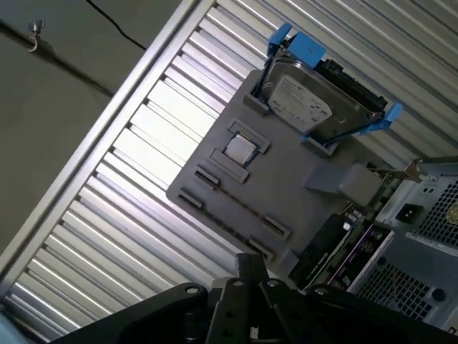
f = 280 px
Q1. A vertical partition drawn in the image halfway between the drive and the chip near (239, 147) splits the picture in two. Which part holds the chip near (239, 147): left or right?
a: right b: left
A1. b

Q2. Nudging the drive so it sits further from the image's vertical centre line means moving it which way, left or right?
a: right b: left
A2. a

